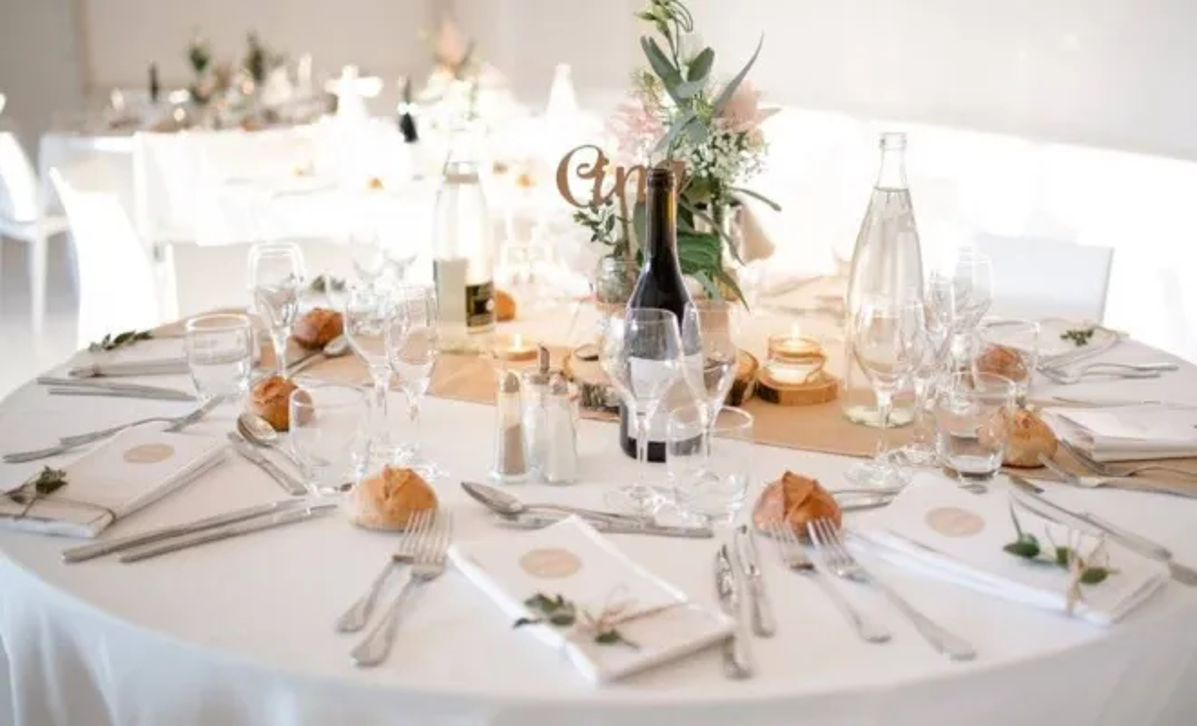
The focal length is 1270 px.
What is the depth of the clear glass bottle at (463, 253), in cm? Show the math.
Endpoints: (461, 158), (464, 351)
Physical size ≈ 34.5 cm
Size in pixels = √((464 − 461)² + (351 − 158)²) = 193 px
Distance = focal length × physical size ÷ size in pixels = 1270 × 34.5 ÷ 193 = 227.0 cm
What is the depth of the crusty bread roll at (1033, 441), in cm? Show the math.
Endpoints: (1030, 408), (1030, 468)
Physical size ≈ 7.9 cm
Size in pixels = 468 − 408 = 60 px
Distance = focal length × physical size ÷ size in pixels = 1270 × 7.9 ÷ 60 = 167.2 cm
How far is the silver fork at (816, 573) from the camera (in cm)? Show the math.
Endpoints: (768, 527), (879, 643)
Physical size ≈ 17.4 cm
Size in pixels = √((879 − 768)² + (643 − 527)²) = 161 px
Distance = focal length × physical size ÷ size in pixels = 1270 × 17.4 ÷ 161 = 137.3 cm
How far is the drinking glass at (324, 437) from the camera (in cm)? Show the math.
Endpoints: (327, 381), (327, 494)
Physical size ≈ 13.9 cm
Size in pixels = 494 − 381 = 113 px
Distance = focal length × physical size ÷ size in pixels = 1270 × 13.9 ÷ 113 = 156.2 cm
